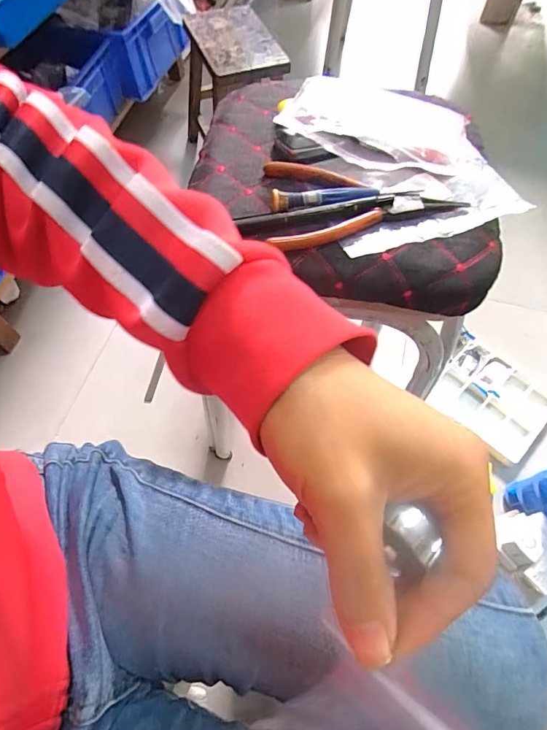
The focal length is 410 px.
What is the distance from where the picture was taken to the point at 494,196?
0.344 metres

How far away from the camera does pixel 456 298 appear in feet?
1.082

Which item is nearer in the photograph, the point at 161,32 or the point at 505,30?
the point at 161,32

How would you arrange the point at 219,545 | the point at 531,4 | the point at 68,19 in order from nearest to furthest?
1. the point at 219,545
2. the point at 68,19
3. the point at 531,4

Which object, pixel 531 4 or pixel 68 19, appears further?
pixel 531 4

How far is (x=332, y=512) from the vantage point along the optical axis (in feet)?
0.393

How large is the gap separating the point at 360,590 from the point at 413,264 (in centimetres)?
25.6

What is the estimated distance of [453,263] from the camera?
32.2 cm

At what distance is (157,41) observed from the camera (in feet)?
3.516

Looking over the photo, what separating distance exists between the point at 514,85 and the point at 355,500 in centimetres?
191.5

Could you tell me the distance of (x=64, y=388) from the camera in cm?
80.3

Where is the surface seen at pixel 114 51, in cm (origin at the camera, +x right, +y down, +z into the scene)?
(-37.3, -73.7, 97.5)

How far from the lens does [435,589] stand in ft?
0.414

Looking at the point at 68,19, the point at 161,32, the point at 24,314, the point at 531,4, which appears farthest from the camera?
the point at 531,4

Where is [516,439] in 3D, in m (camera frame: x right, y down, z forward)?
(0.430, 0.132, 0.727)

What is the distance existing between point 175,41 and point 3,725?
4.561 ft

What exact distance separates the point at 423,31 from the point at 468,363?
1.336 m

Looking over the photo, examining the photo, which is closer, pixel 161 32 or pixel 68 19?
pixel 68 19

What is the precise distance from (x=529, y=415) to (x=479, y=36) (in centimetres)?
146.0

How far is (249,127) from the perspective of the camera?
1.311ft

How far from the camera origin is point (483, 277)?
12.87 inches

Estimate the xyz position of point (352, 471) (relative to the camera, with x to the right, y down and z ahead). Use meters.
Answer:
(0.023, 0.031, 0.120)

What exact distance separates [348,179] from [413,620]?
0.323 m
